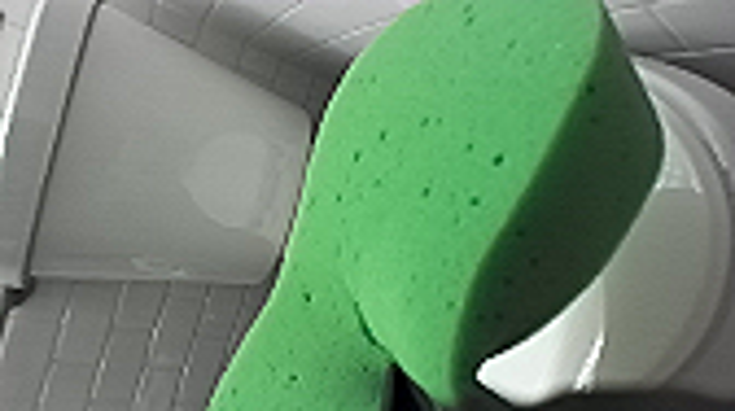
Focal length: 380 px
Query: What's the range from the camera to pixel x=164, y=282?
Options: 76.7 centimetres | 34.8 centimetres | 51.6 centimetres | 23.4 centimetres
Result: 76.7 centimetres
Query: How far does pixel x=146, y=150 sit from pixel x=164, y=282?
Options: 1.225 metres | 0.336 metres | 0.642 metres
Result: 0.336 metres
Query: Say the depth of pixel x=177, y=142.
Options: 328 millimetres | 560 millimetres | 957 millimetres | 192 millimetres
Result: 560 millimetres
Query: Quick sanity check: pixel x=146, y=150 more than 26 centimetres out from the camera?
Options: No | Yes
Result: Yes
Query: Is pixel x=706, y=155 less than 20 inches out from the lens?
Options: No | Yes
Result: Yes
